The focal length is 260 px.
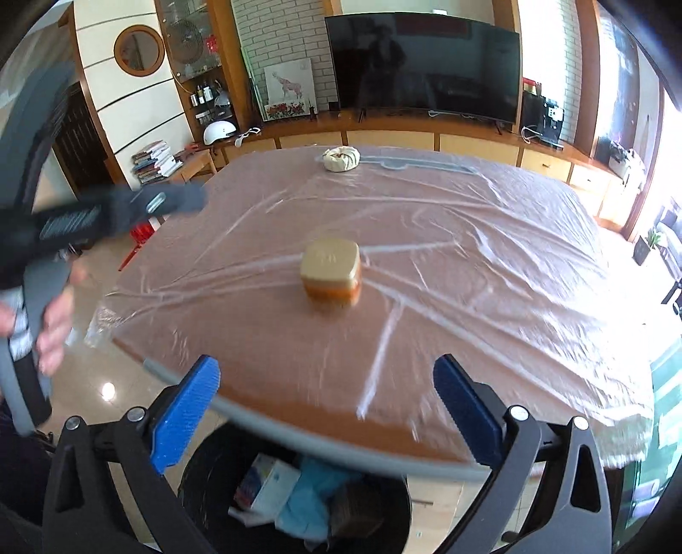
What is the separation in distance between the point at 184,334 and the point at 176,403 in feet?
0.555

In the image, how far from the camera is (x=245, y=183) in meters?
0.407

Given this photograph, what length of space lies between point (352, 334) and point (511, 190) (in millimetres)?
325

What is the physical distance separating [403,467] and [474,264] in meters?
0.188

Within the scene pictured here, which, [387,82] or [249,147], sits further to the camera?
[249,147]

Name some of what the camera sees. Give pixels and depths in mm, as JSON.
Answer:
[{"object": "table", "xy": [489, 264], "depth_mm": 218}, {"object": "white-and-blue carton", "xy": [267, 486], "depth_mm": 233}, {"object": "black trash bin", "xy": [200, 489], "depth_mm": 191}, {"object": "gold lid", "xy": [330, 272], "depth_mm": 193}]

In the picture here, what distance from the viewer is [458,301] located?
0.655ft

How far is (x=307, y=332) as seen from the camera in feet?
0.668

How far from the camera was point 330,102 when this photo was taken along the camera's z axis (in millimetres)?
1719

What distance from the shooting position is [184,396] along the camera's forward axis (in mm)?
77

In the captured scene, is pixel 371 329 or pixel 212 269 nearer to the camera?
pixel 371 329

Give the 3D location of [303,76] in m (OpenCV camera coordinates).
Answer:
(-0.197, -1.637, 1.545)

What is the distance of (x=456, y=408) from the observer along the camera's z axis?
3.30 inches

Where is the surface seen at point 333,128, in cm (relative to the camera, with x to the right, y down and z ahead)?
(2.9, -100.7, 144.3)

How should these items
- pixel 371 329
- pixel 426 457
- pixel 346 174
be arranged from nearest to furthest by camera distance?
1. pixel 426 457
2. pixel 371 329
3. pixel 346 174

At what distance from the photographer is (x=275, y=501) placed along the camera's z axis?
227 millimetres

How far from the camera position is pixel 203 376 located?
9.5 cm

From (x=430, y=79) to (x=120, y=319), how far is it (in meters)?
1.887
